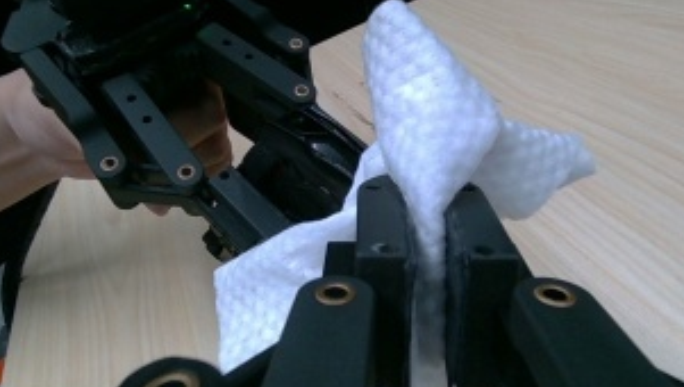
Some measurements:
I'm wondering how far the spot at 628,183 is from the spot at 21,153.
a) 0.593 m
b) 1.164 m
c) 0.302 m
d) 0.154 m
c
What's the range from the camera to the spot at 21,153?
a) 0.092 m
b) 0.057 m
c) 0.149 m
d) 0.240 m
d
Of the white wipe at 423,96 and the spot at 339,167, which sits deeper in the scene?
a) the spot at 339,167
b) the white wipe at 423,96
a
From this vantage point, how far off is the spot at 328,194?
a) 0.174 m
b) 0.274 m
a
